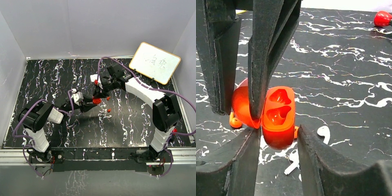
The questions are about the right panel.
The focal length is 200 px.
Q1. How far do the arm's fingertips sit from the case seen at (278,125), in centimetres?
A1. ~3 centimetres

